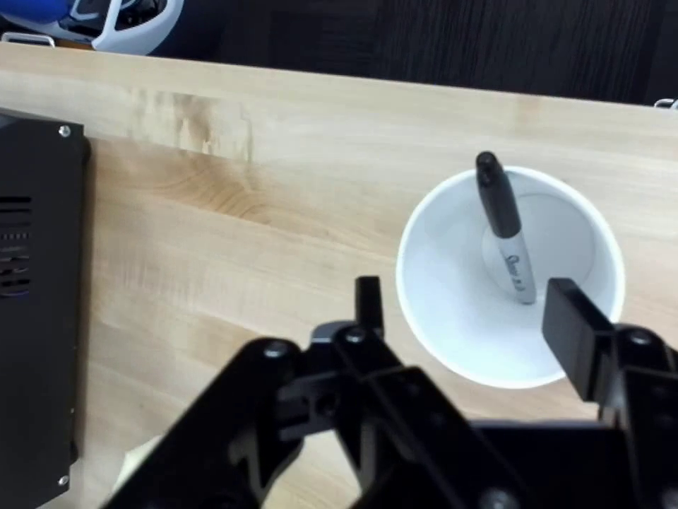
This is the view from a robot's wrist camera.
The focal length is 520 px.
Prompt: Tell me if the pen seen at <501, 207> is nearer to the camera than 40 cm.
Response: yes

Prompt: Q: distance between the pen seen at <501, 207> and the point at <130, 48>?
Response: 129.5 cm

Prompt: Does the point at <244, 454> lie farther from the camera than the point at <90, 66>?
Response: no

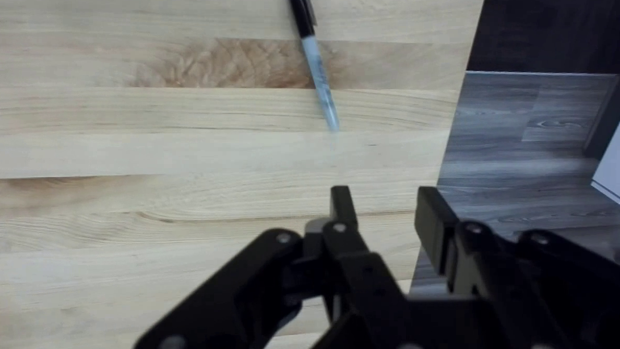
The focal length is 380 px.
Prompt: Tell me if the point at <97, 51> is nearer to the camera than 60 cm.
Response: yes

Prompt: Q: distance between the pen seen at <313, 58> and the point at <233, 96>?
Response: 7.9 cm

